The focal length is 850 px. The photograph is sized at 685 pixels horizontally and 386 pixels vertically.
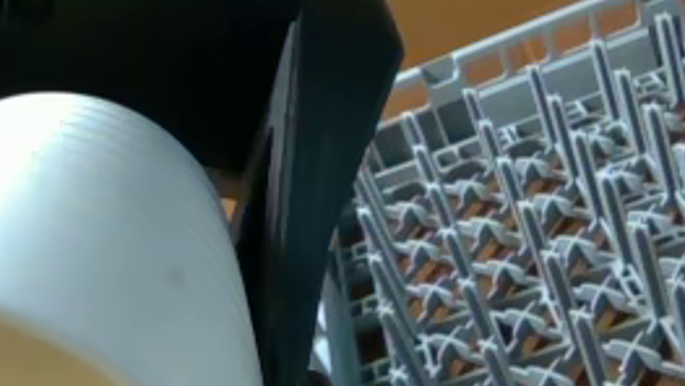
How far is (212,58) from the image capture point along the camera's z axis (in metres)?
0.151

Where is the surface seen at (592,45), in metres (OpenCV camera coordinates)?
(0.210, -0.126, 0.735)

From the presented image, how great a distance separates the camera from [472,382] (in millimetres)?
588

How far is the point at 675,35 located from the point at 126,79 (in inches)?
25.77

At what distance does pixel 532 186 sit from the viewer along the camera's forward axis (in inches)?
28.17

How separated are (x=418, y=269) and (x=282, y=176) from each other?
562 millimetres

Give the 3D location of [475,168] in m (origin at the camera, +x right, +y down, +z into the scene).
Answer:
(0.114, -0.023, 0.753)

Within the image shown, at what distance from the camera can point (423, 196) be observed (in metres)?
0.744

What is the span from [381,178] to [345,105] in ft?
2.066

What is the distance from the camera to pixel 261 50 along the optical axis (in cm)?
15.1

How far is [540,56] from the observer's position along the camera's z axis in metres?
0.745

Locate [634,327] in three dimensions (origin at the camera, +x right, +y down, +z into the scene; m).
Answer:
(0.185, 0.085, 0.569)

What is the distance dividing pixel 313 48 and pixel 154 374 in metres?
0.086

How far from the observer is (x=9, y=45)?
14.3 cm

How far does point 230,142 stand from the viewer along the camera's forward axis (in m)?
0.160

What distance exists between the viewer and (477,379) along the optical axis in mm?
587

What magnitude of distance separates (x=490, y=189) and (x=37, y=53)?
60.5 centimetres
